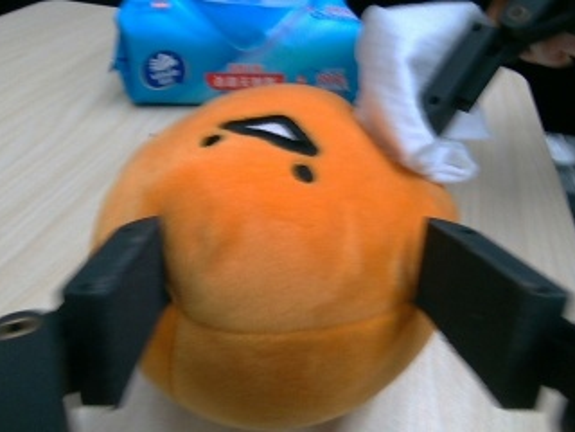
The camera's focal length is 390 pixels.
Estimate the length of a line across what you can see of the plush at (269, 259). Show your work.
Actual size ≈ 8.8 cm
Edges: (143, 147), (397, 373)
Apparent size = √((397 - 143)² + (373 - 147)²) = 340 px
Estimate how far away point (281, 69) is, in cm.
29.9
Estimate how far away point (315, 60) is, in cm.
29.6
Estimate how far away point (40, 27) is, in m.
0.45
